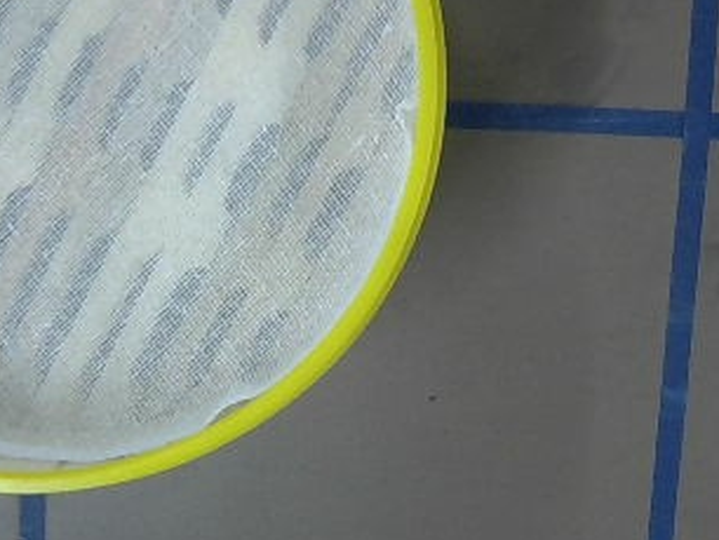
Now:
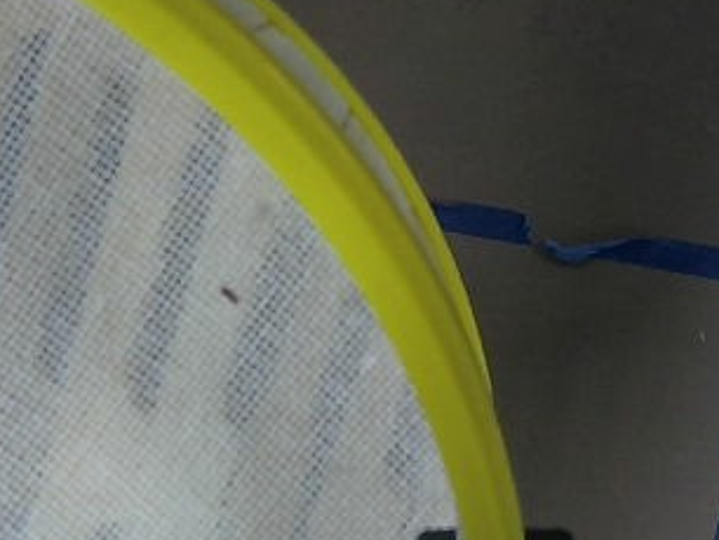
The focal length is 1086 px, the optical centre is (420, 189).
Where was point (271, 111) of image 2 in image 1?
moved
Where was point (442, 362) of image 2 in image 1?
moved
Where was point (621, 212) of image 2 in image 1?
out of view
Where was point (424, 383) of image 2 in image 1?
moved
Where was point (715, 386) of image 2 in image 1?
out of view
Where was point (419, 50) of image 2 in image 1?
out of view
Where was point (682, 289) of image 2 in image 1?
out of view
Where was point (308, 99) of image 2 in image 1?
moved
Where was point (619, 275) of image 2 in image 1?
out of view
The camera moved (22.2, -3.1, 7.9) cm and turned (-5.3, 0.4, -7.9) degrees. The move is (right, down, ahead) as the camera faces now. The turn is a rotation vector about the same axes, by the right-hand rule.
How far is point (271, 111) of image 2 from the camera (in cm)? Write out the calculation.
Same point in image 1: it moved, so can't triangulate
Depth ≈ 11.7 cm
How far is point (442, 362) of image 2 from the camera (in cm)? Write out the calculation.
Same point in image 1: it moved, so can't triangulate
Depth ≈ 12.5 cm
